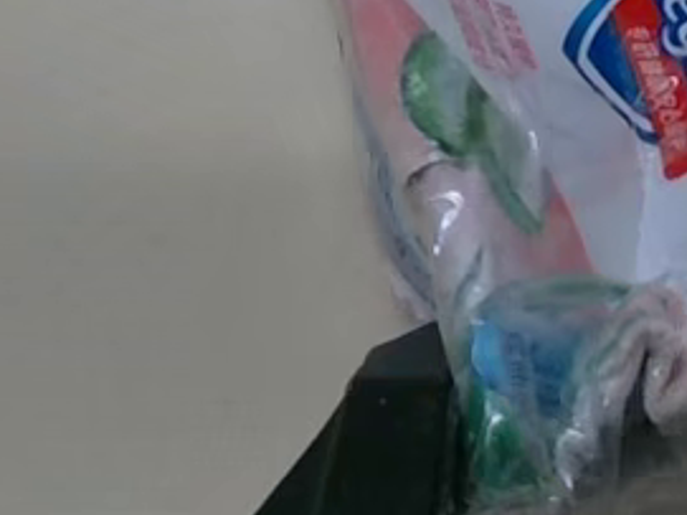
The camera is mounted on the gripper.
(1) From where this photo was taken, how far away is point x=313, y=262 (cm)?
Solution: ~12.7cm
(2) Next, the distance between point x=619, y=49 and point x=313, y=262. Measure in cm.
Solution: ~5.0cm
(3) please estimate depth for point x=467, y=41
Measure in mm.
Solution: ~99mm
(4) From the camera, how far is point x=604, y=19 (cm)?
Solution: ~9.4cm
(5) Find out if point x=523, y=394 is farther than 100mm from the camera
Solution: no
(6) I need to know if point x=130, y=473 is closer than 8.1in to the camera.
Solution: yes
